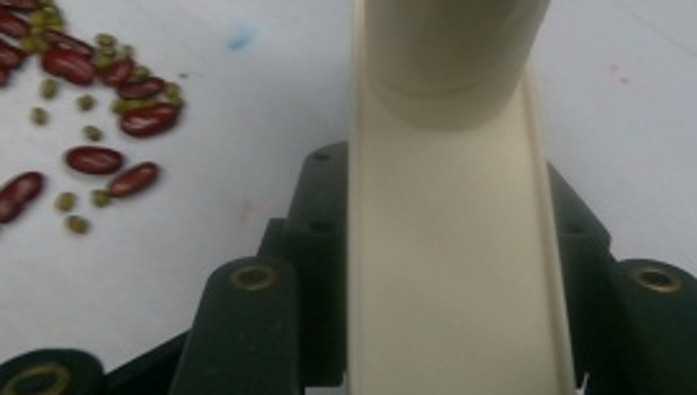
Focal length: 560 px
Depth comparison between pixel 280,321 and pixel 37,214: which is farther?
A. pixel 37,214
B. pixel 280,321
A
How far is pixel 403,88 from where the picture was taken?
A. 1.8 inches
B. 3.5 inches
B
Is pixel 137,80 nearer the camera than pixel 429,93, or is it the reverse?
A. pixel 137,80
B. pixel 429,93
B
